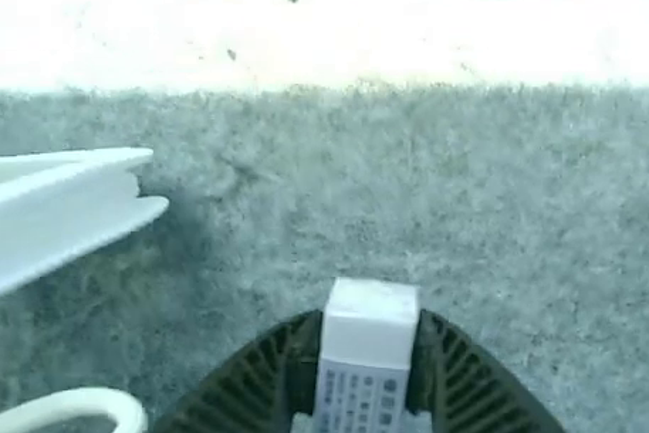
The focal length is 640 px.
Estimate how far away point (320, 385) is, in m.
0.116
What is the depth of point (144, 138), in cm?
21.5
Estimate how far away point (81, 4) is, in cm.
22.4
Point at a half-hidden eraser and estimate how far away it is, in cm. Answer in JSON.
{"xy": [354, 423], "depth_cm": 11.8}
